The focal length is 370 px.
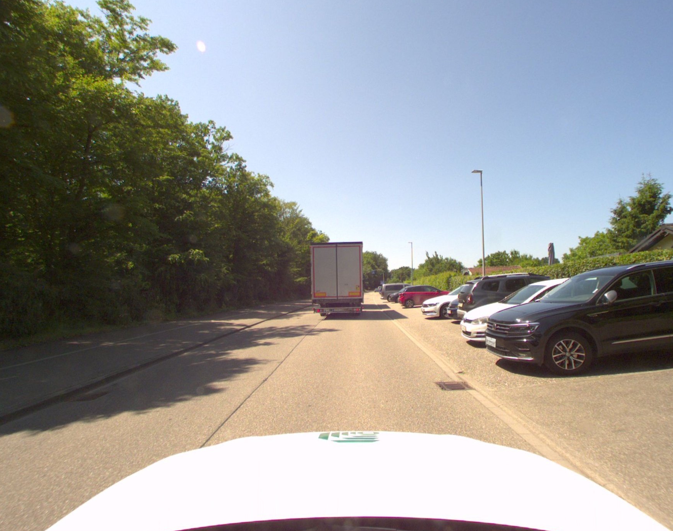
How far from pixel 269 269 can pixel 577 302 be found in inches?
1394

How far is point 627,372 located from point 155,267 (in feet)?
67.2

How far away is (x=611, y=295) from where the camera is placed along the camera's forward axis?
23.1ft

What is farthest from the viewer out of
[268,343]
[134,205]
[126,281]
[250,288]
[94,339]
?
[250,288]

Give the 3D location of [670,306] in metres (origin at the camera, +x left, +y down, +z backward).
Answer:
(-5.24, 0.65, -5.73)

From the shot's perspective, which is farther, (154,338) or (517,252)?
(517,252)

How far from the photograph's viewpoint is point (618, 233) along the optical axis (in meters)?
36.6

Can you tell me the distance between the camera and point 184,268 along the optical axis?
21284 mm

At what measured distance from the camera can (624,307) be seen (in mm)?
5753

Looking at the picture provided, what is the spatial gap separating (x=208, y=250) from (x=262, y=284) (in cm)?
1922

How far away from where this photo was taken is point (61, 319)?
519 inches

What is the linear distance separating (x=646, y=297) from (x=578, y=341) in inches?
48.9

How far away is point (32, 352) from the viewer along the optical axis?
9.18 metres

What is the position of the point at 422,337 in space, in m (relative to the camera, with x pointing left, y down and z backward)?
(-2.51, 2.08, -10.77)

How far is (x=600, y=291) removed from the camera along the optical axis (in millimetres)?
5935

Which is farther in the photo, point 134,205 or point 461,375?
point 134,205

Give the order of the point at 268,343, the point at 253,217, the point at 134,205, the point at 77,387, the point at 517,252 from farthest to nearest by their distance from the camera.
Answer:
the point at 517,252 → the point at 253,217 → the point at 134,205 → the point at 268,343 → the point at 77,387

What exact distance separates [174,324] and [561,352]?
15003 millimetres

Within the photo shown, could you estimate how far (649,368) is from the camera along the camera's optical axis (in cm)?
533

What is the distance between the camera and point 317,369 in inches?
273

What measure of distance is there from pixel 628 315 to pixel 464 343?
382 centimetres

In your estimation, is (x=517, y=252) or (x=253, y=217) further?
(x=517, y=252)

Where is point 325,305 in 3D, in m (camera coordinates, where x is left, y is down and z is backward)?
(0.59, 2.29, -20.95)
